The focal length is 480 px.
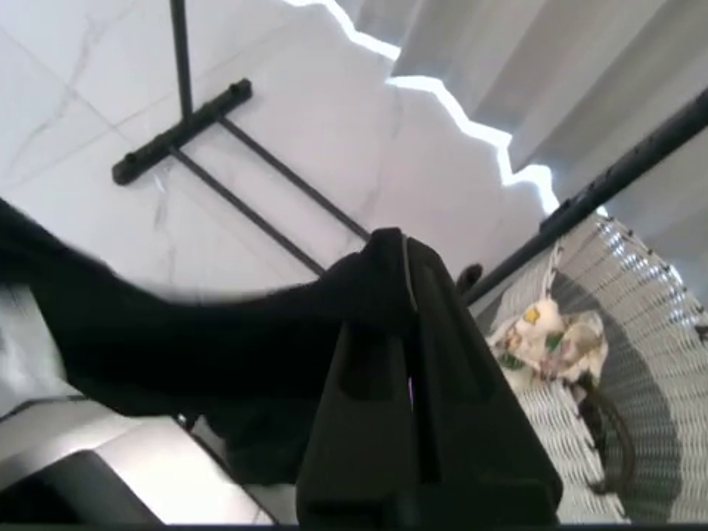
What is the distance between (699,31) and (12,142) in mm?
1384

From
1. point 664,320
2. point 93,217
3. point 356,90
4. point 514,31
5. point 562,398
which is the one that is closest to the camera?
point 562,398

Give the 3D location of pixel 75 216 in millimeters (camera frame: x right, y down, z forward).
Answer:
(-561, -100, 964)

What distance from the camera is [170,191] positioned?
1.042 m

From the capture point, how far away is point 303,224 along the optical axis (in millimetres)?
1095

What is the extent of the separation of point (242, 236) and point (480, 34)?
77.6cm

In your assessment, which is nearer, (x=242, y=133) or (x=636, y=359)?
(x=636, y=359)

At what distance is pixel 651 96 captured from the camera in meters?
1.024

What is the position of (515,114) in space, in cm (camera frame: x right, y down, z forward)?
(43.7, -41.0, 128.6)

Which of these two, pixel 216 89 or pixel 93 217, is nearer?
pixel 93 217

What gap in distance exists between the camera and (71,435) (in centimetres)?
60.1

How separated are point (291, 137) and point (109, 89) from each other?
1.403 ft

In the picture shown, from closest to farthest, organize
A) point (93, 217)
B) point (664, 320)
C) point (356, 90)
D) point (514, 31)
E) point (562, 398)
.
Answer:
point (562, 398) < point (664, 320) < point (93, 217) < point (514, 31) < point (356, 90)

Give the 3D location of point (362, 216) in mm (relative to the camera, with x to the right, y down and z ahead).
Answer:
(20, -119, 1147)

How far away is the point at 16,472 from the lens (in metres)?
0.576

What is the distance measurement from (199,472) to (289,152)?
2.532 ft

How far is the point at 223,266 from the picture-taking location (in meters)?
1.008

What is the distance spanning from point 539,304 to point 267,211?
2.210ft

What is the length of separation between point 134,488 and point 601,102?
1.186 metres

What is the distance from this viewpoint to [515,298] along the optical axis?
695 mm

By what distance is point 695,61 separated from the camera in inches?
36.62

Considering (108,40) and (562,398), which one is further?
(108,40)

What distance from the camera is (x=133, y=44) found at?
1.168 metres
